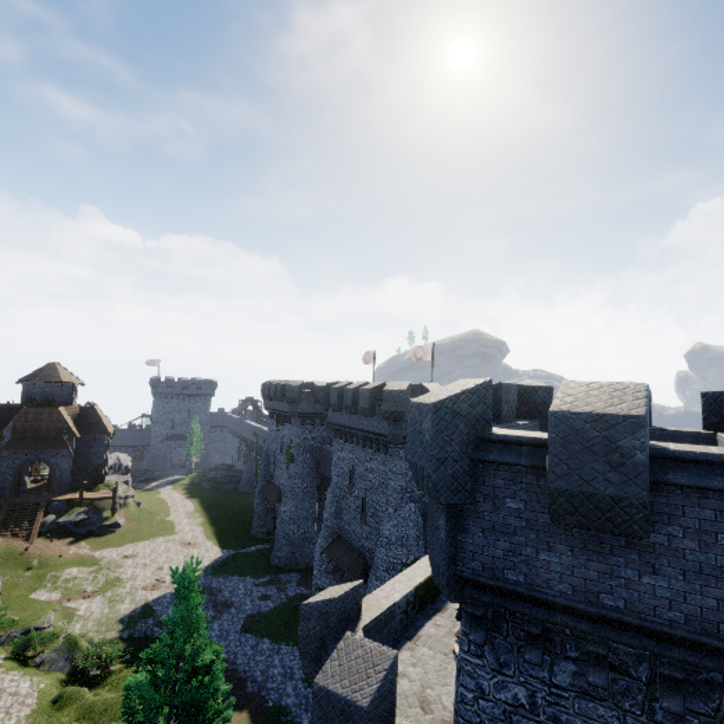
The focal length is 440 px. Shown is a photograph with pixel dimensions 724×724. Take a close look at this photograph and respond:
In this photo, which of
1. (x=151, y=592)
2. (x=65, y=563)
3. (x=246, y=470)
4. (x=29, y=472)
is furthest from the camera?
(x=246, y=470)

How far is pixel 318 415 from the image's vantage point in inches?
1770

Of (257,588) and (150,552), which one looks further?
(150,552)

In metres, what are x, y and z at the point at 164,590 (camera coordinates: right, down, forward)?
(-15.58, 18.21, 36.53)

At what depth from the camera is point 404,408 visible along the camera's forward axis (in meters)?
25.5

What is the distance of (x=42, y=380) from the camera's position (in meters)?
51.3

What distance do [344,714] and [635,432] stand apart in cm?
780

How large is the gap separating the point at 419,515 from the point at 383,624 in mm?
13709

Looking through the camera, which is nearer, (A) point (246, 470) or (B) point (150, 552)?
(B) point (150, 552)

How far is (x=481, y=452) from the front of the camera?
26.2 ft

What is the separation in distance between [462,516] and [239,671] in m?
26.1

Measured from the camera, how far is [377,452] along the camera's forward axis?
92.6ft

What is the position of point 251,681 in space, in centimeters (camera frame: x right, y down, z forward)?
(-624, 1841, 2629)

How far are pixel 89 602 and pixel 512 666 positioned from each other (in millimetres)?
36861

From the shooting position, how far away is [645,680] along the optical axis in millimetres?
6829

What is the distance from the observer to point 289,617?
33.4 meters

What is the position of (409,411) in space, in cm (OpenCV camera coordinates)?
(102, 104, 916)

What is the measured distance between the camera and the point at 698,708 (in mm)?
6447

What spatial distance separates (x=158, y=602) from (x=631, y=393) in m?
38.0

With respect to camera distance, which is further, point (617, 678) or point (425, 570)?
point (425, 570)

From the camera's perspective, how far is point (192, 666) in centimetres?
1318

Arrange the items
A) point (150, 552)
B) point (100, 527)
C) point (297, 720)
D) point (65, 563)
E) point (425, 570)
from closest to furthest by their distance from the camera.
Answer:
point (425, 570) → point (297, 720) → point (65, 563) → point (150, 552) → point (100, 527)

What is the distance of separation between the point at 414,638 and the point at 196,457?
2881 inches
